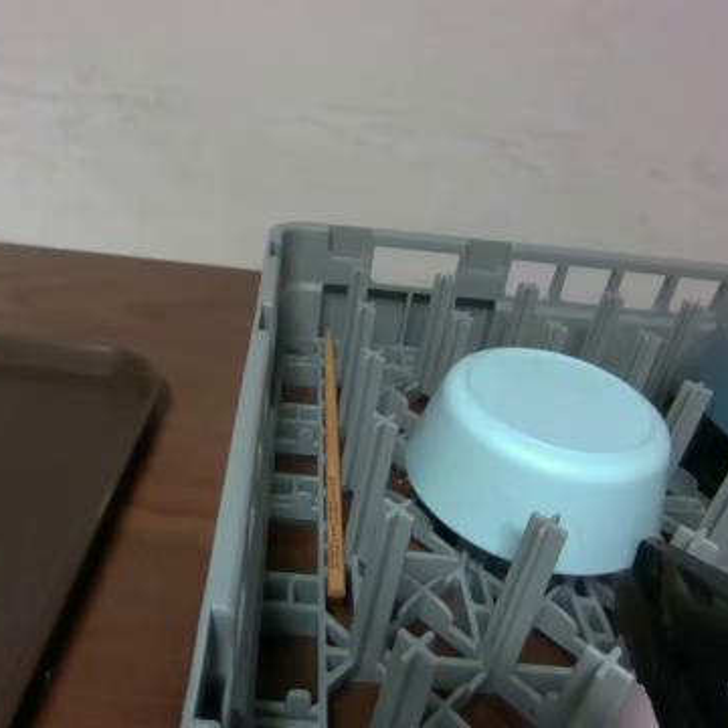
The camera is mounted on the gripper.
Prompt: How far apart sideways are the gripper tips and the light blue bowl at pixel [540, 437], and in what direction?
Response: My estimate is 10.0 cm to the right.

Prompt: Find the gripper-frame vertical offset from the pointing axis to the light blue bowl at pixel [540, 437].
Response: You'd move 6.6 cm down.

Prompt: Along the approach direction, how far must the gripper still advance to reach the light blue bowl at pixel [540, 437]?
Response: I'd say 15.5 cm.

